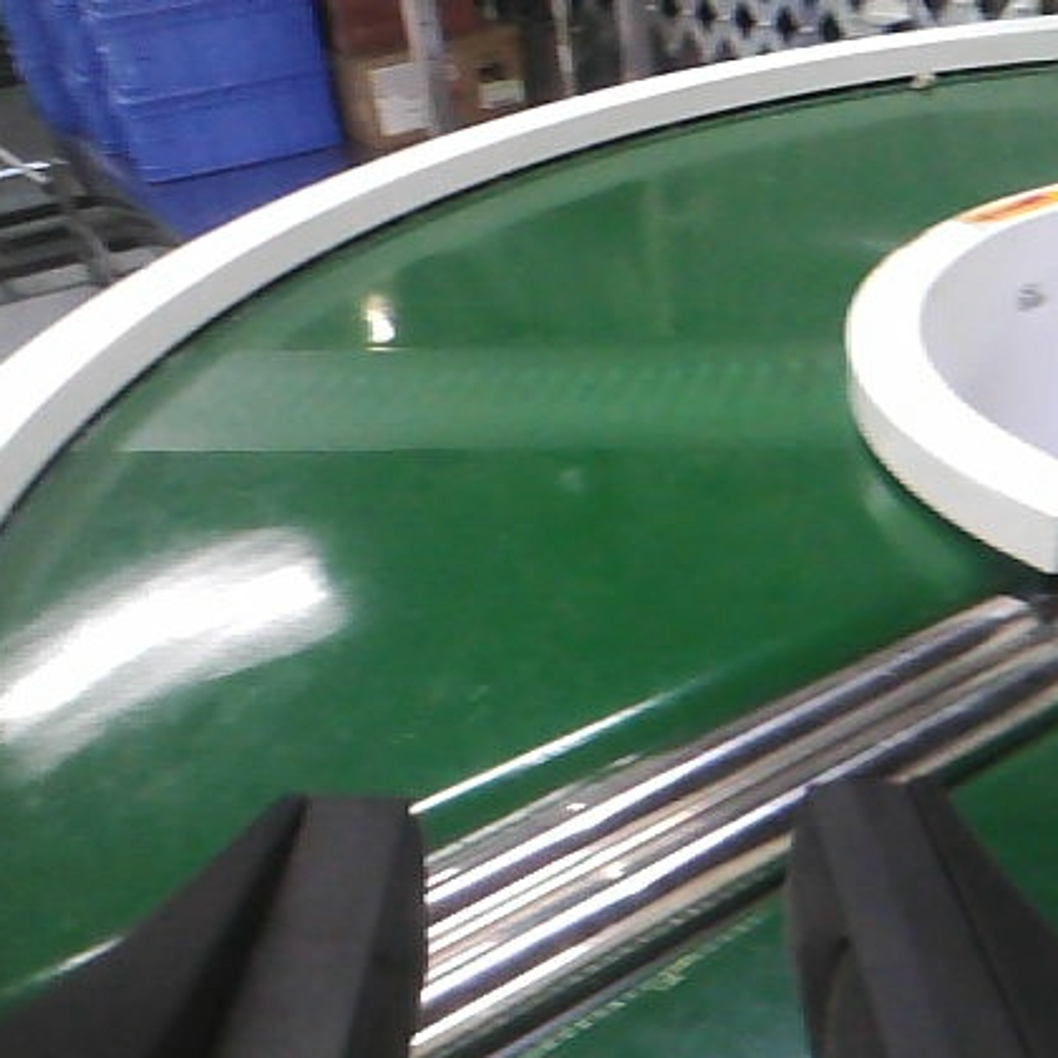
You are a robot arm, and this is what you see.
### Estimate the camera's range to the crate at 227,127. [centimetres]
It's 278.5cm away.

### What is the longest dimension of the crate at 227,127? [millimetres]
463mm, roughly.

